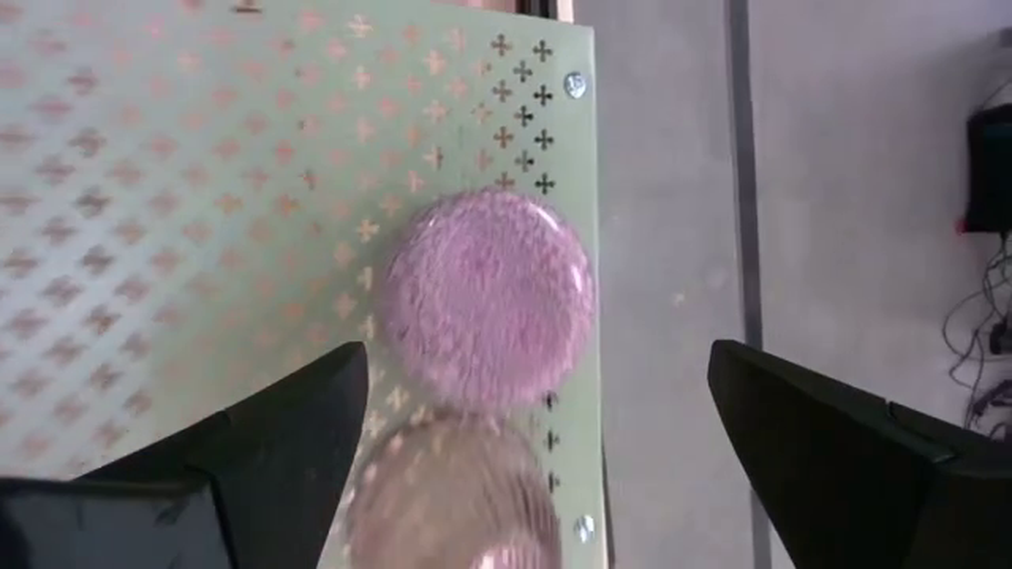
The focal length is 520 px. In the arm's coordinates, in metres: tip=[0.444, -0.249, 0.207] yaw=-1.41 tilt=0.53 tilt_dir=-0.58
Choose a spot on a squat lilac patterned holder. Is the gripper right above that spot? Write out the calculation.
Squat lilac patterned holder: at (490, 305)
Where the gripper would land: (496, 354)
Gap right in the image ≈ -0.002 m
Gap up in the image ≈ 0.013 m
Image right, in the arm's axes = (cos(yaw), sin(yaw)) = (cos(-1.41), sin(-1.41)) = (0.160, -0.987)
Image up, in the arm's axes = (-sin(yaw), cos(yaw)) = (0.987, 0.160)
Move = gap right × image right + gap up × image up = -0.002 × (0.160, -0.987) + 0.013 × (0.987, 0.160) = (0.013, 0.004) m
Goal = tip + move = (0.444, -0.249) + (0.013, 0.004) = (0.457, -0.245) m
Length of the move = √(0.013² + 0.004²) = 0.014 m
Lined up (within 0.02 m)? 0.014 < 0.02, so yes
